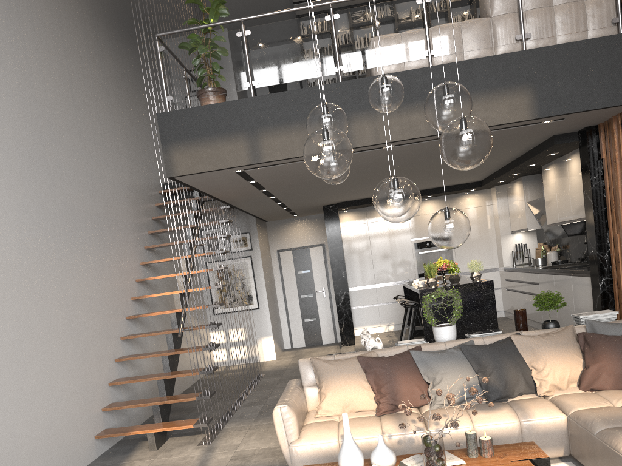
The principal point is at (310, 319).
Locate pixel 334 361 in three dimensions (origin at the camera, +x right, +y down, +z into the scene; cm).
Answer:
(20, 36, 452)

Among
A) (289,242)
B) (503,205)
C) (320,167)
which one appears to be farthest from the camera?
(289,242)

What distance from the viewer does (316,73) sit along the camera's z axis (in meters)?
4.93

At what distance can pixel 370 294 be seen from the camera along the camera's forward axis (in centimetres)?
975

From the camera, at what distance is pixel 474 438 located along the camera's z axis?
3166 mm

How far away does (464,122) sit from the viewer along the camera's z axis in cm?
235

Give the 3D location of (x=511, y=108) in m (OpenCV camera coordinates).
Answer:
(1.79, -1.89, 4.76)

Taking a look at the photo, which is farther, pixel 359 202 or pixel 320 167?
pixel 359 202

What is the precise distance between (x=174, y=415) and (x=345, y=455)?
4.17 m

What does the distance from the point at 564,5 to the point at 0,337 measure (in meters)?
5.56

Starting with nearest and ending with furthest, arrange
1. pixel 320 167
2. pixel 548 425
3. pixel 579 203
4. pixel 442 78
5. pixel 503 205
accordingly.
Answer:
pixel 320 167 < pixel 548 425 < pixel 442 78 < pixel 579 203 < pixel 503 205

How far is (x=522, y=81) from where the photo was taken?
4.72 m

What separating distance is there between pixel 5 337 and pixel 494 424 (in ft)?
12.6

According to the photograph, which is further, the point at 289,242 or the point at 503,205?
the point at 289,242

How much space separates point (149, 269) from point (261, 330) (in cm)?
291

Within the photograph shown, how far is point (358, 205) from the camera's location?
30.2 ft

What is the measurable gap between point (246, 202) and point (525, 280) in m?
4.37

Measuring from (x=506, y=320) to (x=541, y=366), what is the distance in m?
5.18

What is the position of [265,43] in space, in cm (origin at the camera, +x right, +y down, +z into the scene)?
(-42, -257, 494)

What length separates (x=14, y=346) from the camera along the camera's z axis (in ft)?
14.3

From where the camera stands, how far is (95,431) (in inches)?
215

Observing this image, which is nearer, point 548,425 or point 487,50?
point 548,425

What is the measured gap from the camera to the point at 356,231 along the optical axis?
9.65 metres
